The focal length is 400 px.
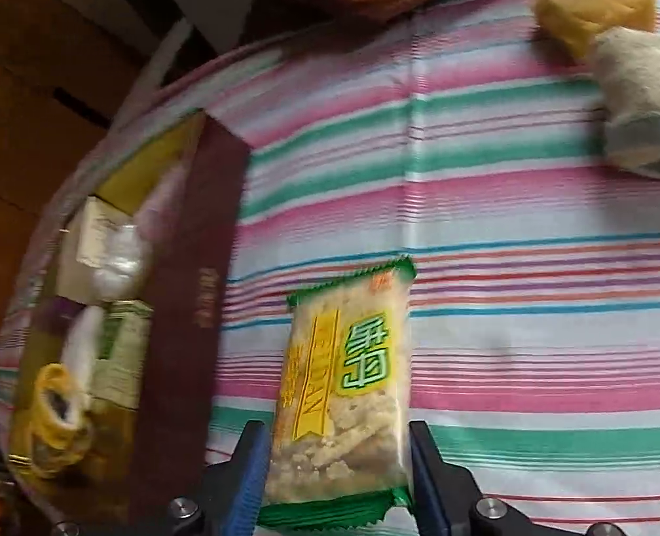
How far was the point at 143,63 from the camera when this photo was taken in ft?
4.25

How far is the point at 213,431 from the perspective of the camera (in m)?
0.20

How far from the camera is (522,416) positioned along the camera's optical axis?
0.13 metres

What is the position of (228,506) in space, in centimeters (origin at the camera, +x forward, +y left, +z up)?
(7.2, 2.2, -5.0)

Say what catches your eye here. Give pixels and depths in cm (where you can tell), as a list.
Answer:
- green-edged cracker packet (344,384): 11.7 cm
- striped tablecloth (605,325): 12.4 cm
- rolled sock (655,112)
- yellow sponge block (592,8)

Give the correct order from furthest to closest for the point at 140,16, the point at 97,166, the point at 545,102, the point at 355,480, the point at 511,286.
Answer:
1. the point at 140,16
2. the point at 97,166
3. the point at 545,102
4. the point at 511,286
5. the point at 355,480

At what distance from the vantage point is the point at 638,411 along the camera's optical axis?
10.3 centimetres

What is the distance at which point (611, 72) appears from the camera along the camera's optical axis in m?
0.13

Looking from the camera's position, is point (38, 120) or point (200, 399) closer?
point (200, 399)

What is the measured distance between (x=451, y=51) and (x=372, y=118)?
0.247 feet

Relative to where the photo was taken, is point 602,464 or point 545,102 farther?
point 545,102

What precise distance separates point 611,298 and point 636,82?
0.309 ft

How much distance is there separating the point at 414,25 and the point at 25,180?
1147 mm

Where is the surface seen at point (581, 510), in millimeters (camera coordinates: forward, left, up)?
(99, -87, -79)

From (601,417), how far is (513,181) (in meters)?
0.11

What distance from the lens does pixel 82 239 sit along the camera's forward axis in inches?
12.43

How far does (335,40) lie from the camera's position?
0.31 m

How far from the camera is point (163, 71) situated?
0.81 meters
